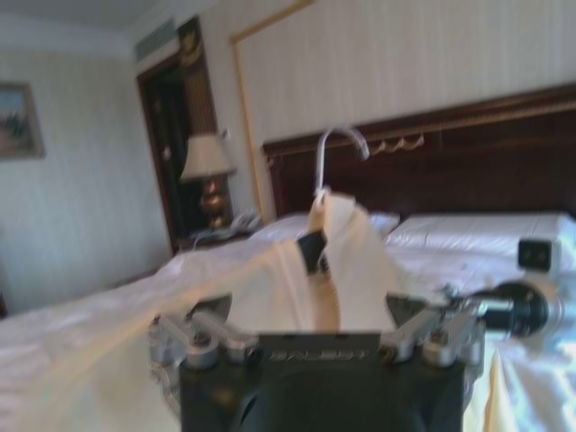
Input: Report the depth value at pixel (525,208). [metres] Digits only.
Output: 1.60
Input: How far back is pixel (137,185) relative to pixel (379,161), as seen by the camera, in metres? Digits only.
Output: 1.69
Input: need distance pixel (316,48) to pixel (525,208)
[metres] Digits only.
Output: 1.47
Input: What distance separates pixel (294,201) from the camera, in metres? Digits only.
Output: 2.51
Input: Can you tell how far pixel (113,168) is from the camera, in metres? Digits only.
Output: 3.51
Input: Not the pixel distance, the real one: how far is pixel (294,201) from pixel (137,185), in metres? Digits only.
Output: 2.02
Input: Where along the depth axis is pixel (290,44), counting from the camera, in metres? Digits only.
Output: 2.30
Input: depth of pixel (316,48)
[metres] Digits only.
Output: 2.18
